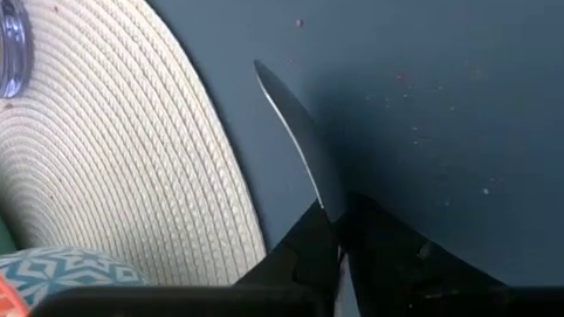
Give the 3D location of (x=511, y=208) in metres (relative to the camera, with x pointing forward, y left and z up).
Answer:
(0.097, -0.061, -0.013)

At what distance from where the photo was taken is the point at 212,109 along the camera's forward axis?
14.7 centimetres

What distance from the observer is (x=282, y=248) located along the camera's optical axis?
71 millimetres

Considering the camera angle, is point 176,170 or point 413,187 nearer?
point 413,187

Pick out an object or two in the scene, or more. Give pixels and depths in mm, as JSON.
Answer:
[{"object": "spoon", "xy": [311, 143], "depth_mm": 96}]

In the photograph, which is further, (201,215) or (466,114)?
(201,215)

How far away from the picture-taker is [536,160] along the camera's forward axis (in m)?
0.091

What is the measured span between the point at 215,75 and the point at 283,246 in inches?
3.60

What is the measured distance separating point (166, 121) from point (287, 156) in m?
0.061

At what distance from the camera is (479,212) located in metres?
0.102

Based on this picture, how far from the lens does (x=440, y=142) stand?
0.104 metres

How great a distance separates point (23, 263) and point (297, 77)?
123mm

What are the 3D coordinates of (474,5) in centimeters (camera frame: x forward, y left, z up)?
(9.2, -4.9, 3.9)

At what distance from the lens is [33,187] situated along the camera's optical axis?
247 mm

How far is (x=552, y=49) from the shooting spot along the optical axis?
0.085 m

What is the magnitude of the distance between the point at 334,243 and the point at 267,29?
83 millimetres

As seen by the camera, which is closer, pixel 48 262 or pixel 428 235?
pixel 428 235

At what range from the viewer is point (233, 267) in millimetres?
158
